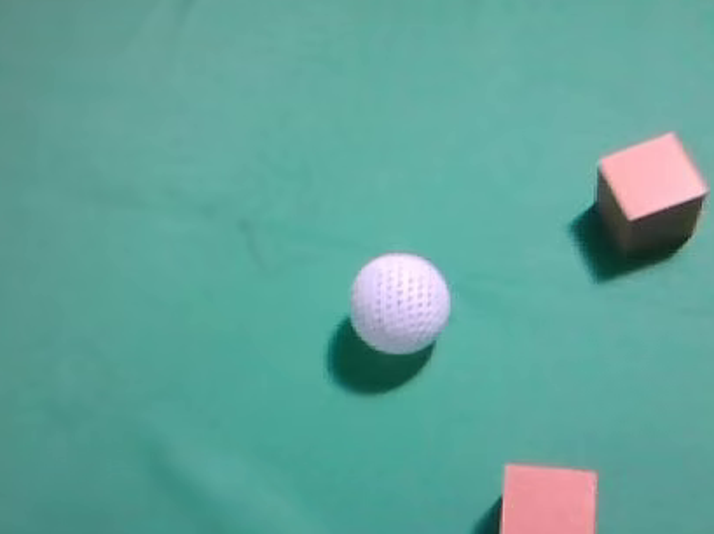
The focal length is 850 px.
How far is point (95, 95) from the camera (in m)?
0.453
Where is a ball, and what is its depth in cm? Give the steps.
Position in the image: (400, 306)
Opposite edges: (400, 253), (400, 355)
Apparent size = 355 - 253 = 102 px
True size ≈ 4.0 cm
Distance = focal length · true size / apparent size = 850 · 4.0 / 102 = 33.3 cm
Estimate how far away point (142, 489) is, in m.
0.363
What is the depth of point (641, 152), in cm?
34.6
